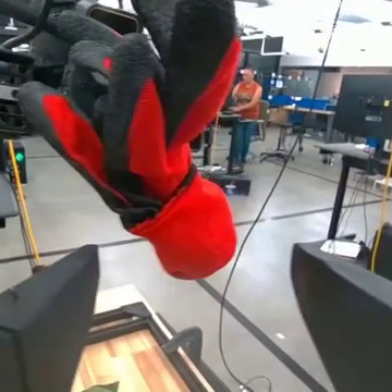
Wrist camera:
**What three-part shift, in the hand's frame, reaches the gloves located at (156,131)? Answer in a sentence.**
Head 1.4 centimeters to the left, 2.8 centimeters up and 6.4 centimeters forward.

